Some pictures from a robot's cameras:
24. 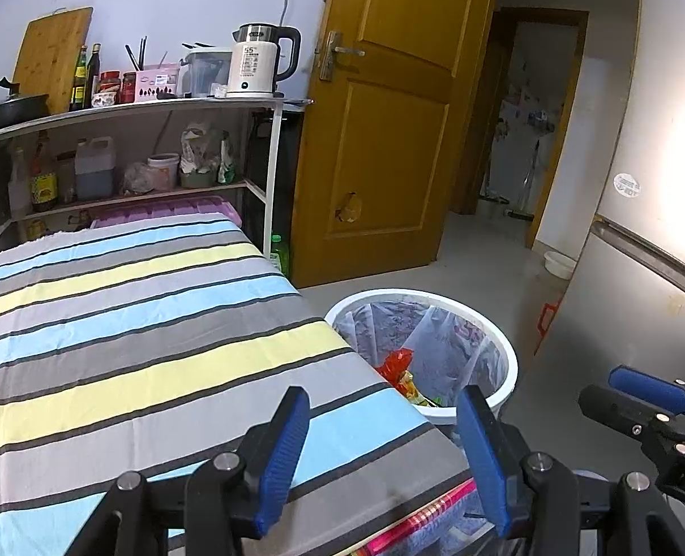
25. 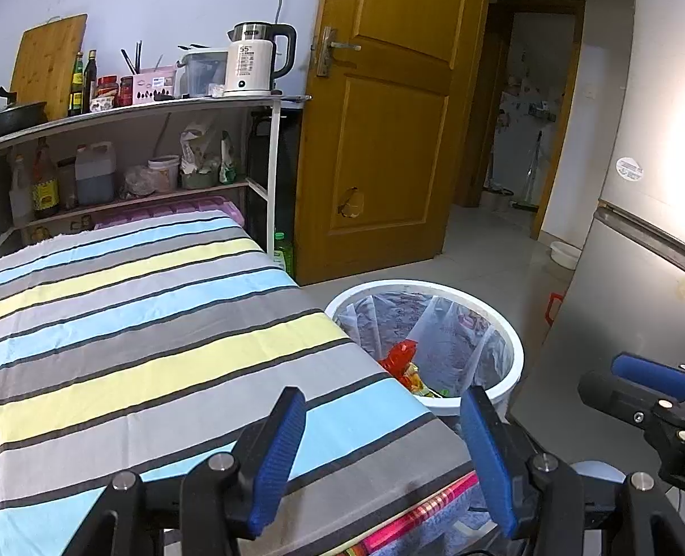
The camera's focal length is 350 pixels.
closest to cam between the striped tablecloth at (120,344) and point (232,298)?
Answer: striped tablecloth at (120,344)
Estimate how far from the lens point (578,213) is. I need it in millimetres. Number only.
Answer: 1961
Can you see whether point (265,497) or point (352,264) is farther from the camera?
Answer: point (352,264)
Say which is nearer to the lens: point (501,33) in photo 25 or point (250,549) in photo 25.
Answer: point (250,549) in photo 25
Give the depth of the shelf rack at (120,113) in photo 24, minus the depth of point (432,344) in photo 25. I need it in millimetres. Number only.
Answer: 279
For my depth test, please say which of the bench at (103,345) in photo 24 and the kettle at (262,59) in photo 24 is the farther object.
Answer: kettle
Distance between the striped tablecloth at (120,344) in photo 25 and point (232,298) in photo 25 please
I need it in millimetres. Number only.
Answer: 123
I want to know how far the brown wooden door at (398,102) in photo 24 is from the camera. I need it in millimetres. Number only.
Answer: 1211
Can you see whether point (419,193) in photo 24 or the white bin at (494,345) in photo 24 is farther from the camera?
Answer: point (419,193) in photo 24
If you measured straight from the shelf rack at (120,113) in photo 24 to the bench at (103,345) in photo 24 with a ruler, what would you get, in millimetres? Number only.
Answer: 867
